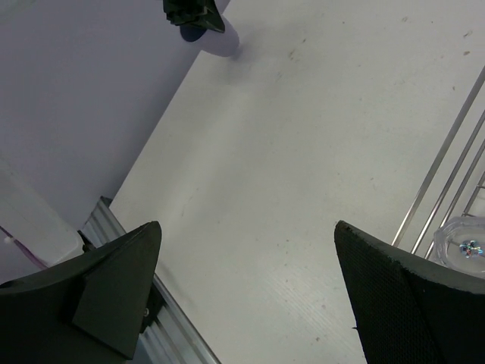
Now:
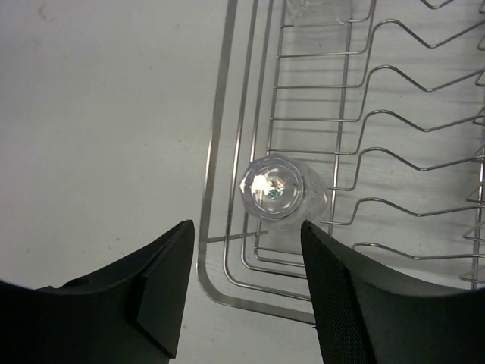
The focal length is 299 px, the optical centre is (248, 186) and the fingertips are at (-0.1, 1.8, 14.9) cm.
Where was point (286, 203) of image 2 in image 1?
[482, 269]
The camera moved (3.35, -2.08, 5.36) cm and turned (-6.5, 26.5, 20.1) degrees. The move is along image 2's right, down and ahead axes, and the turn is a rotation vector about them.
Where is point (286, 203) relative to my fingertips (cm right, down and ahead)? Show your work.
In image 1: (482, 269)
Lens distortion: too large to triangulate
Depth ≈ 19.5 cm
Right of the camera = (x - centre x) · depth / focal length = (286 - 248) · 19.5 / 299 = 2.5 cm
Down from the camera = (y - centre y) · depth / focal length = (203 - 186) · 19.5 / 299 = 1.1 cm
From the fingertips = (right, down, depth) - fingertips = (2.5, 1.1, 19.5) - (-0.1, 1.8, 14.9) = (2.6, -0.7, 4.6) cm
Between the fingers? no
